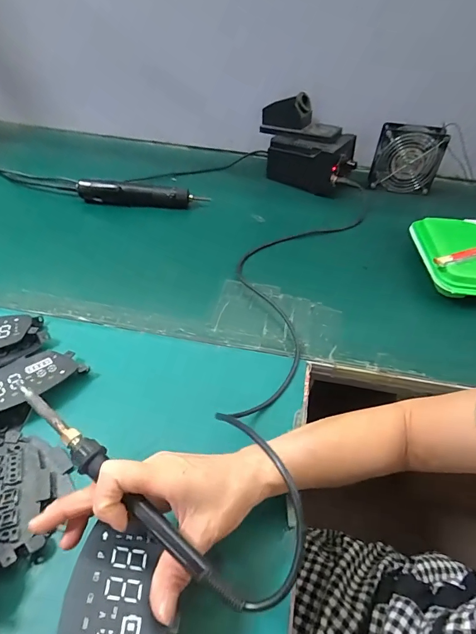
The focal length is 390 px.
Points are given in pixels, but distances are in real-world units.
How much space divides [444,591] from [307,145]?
0.696 metres

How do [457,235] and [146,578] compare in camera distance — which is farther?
[457,235]

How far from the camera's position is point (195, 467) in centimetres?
27.2

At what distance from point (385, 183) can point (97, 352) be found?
2.092ft

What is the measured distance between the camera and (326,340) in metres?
0.499

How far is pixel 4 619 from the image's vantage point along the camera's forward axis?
28.4 centimetres

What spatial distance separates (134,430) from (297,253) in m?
0.387

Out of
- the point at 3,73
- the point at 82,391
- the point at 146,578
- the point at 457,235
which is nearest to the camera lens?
the point at 146,578

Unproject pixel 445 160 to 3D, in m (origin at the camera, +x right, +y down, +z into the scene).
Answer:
(0.403, -0.305, 0.758)

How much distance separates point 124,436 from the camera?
17.12 inches

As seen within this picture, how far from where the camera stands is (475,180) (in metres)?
0.833

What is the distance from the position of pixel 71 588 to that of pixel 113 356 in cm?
25.3

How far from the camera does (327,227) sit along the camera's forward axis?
79.4 centimetres

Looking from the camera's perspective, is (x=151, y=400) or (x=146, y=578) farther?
(x=151, y=400)

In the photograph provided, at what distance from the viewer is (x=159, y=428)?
1.464 feet

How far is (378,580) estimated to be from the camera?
452 mm

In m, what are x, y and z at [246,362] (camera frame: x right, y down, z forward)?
(0.010, 0.055, 0.466)

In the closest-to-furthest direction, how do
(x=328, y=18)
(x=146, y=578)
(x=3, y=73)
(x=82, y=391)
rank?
(x=146, y=578) < (x=328, y=18) < (x=82, y=391) < (x=3, y=73)

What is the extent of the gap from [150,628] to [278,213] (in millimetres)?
707

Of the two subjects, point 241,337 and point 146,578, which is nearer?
point 146,578

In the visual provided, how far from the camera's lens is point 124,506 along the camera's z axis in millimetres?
246

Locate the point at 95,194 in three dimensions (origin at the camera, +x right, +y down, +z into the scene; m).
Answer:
(-0.257, -0.221, 0.702)

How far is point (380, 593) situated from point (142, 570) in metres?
0.327
